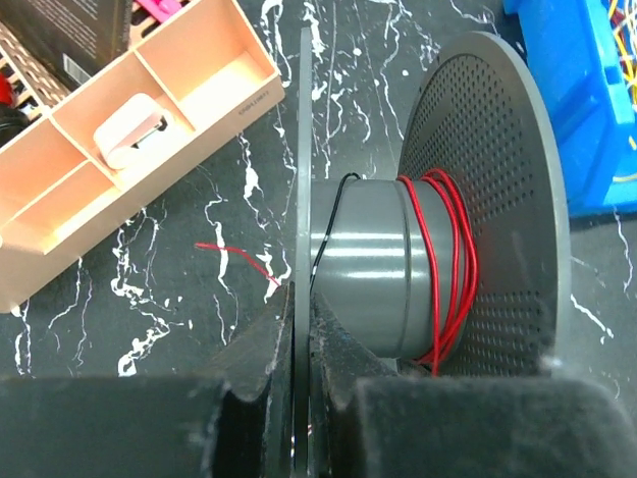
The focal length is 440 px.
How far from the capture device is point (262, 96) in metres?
0.38

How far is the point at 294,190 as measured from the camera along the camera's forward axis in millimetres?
386

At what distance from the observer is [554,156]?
114 millimetres

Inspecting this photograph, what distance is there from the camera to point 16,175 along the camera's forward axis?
1.116 feet

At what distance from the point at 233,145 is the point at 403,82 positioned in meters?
0.16

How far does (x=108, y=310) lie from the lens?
0.38 metres

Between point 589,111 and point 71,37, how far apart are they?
377mm

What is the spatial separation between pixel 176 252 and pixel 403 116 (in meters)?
0.23

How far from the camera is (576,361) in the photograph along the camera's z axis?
0.34m

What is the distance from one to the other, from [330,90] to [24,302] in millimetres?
338

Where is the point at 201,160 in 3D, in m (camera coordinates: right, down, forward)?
(-0.106, -0.071, 0.396)

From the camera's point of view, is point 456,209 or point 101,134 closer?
point 456,209

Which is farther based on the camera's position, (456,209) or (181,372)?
(181,372)

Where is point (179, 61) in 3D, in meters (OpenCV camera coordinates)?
(-0.116, -0.148, 0.365)

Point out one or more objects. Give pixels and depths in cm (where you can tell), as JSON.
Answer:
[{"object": "grey spool", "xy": [373, 264], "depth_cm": 16.2}, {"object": "blue bin", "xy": [556, 106]}, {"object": "peach organizer", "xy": [232, 53], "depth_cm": 39.9}, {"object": "dark book", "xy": [52, 24], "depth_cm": 33.8}]

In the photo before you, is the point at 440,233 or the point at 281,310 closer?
the point at 281,310

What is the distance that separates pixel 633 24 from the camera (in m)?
0.36

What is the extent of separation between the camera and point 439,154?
185mm
